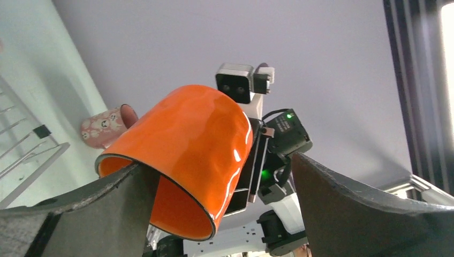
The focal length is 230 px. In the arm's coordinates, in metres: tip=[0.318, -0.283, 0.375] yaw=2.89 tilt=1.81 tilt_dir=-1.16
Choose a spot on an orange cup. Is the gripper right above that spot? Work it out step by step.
Orange cup: pixel (189, 138)
Going straight down, the gripper lands at: (225, 156)
Offset right in the image ≈ -0.023 m
Offset up in the image ≈ -0.016 m, after correcting for the viewing angle (in raw pixels, the point is above the landing spot)
Image right, in the arm's axes = (cos(yaw), sin(yaw)) = (cos(2.89), sin(2.89)) = (-0.969, 0.249)
Image up, in the arm's axes = (-sin(yaw), cos(yaw)) = (-0.249, -0.969)
Move = offset right × image right + offset up × image up = -0.023 × (-0.969, 0.249) + (-0.016) × (-0.249, -0.969) = (0.026, 0.010) m
Goal = tip + move = (0.318, -0.283) + (0.026, 0.010) = (0.344, -0.273) m
Distance to move = √(0.026² + 0.010²) = 0.028 m
Lined up (within 0.02 m)? 0.028 ≥ 0.02, so no
